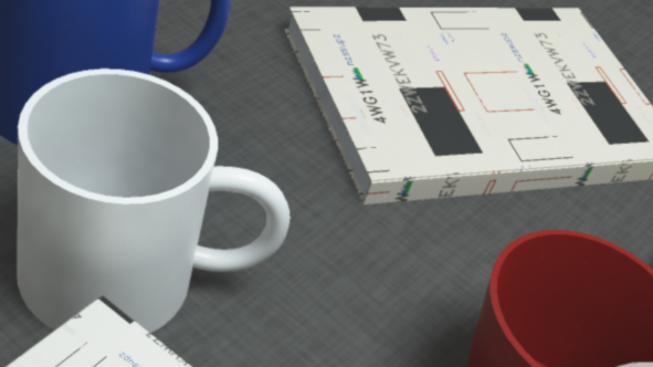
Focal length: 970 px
Depth check: which is nearer the camera, point (x=438, y=32) or point (x=147, y=12)?
[A] point (x=147, y=12)
[B] point (x=438, y=32)
[A] point (x=147, y=12)
What's the camera's distance to the book seen at (x=476, y=101)?
[A] 56.9 centimeters
[B] 85.4 centimeters
[A] 56.9 centimeters
Please verify whether the lens is less than 22 centimeters from the mug seen at (x=76, y=14).
[A] No
[B] Yes
[A] No
